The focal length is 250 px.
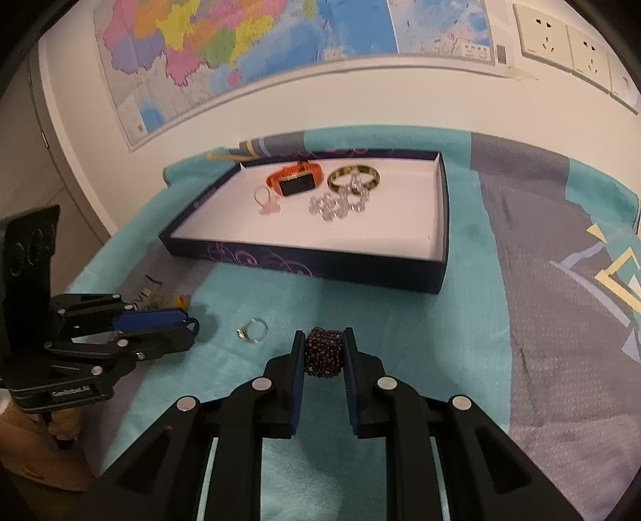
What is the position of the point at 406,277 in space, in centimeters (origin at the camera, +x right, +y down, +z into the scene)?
(5.5, 0.0, 15.2)

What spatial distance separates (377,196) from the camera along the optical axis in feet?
0.80

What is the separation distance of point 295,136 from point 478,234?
0.32 m

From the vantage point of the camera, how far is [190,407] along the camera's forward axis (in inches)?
2.51

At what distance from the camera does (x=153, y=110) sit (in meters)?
0.40

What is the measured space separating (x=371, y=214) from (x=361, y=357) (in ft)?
0.53

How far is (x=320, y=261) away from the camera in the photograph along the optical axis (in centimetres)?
17.1

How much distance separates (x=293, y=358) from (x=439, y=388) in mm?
83

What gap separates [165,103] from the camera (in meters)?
0.38

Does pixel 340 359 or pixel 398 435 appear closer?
pixel 398 435

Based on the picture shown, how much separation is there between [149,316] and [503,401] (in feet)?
0.77

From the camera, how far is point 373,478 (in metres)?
0.09

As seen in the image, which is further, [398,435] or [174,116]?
[174,116]

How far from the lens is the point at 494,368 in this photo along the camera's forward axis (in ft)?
0.36

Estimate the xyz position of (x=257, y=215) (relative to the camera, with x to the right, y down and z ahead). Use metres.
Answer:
(-0.074, -0.072, 0.272)

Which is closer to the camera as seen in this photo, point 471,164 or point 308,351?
point 308,351

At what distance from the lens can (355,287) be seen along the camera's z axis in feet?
0.57

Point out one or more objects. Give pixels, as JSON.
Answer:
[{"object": "dark red beaded bracelet", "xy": [323, 353]}]
